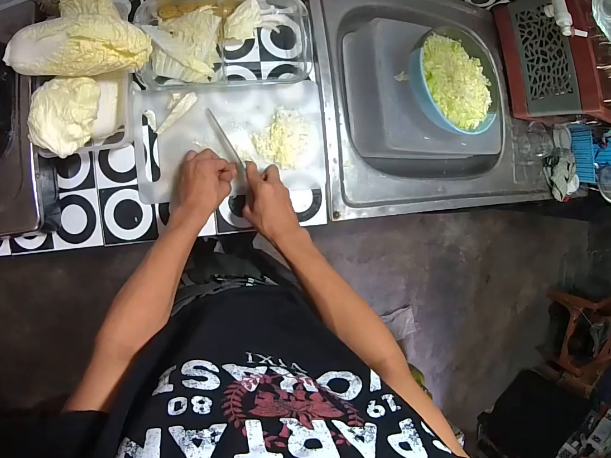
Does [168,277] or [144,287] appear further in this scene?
[168,277]

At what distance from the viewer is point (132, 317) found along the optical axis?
32.2cm

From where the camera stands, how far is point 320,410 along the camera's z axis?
234mm

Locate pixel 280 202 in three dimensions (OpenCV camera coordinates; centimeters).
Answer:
(-3.7, -3.8, 50.2)

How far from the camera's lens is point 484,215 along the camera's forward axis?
1.793 metres

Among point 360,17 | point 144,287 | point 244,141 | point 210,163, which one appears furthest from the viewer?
point 360,17

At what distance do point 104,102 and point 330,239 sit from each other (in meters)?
1.176

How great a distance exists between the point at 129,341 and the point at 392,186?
536 millimetres

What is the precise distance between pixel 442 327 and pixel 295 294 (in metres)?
1.582

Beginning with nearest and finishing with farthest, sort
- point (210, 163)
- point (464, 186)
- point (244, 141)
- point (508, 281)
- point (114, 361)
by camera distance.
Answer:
point (114, 361) < point (210, 163) < point (244, 141) < point (464, 186) < point (508, 281)

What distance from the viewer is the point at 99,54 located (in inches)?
12.97

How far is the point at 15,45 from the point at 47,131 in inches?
5.60

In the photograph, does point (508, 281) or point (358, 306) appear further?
point (508, 281)

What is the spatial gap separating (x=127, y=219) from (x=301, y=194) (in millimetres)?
309

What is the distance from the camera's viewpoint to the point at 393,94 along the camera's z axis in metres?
0.601

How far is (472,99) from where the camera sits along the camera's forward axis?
1.889ft

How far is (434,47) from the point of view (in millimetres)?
538

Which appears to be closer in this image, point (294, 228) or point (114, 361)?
point (114, 361)

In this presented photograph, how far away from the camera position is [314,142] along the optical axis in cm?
60.2

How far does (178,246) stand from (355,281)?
1246mm

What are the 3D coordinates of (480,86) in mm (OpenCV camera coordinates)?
(358, -276, 578)

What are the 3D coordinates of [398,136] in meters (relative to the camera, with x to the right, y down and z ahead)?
(0.179, -0.172, 0.618)

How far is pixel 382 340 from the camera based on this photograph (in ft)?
1.322
